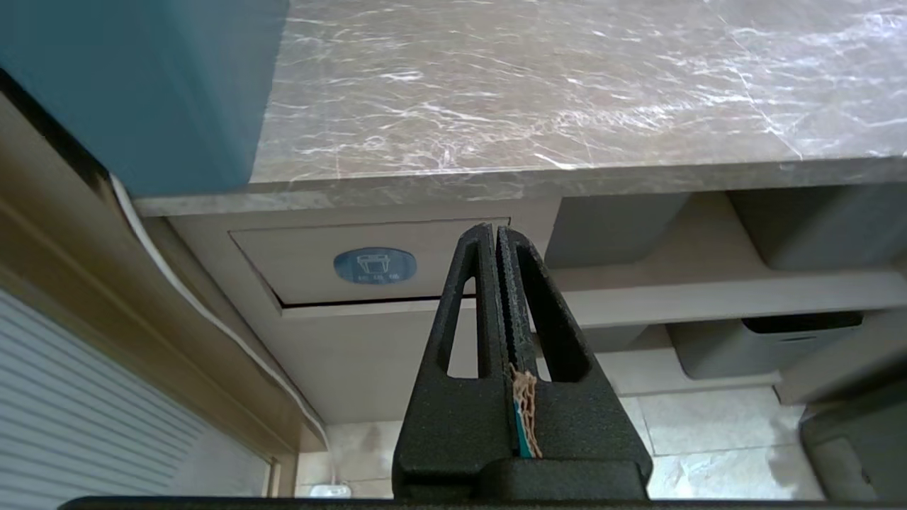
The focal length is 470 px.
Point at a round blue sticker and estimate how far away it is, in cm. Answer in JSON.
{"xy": [370, 266], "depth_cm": 58.7}
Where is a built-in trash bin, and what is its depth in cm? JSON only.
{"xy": [732, 348], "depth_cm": 97.1}
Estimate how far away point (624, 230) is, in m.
0.755
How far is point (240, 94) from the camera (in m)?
0.372
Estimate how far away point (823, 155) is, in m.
0.417
